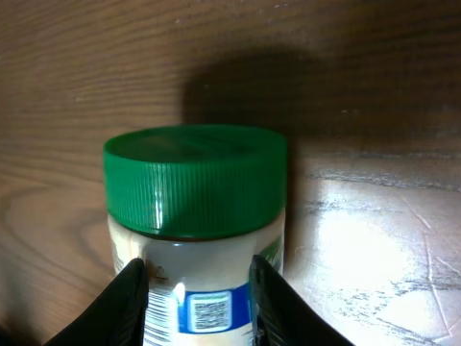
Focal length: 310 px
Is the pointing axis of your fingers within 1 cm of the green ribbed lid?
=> Nope.
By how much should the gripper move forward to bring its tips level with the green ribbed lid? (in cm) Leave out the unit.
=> 1.0
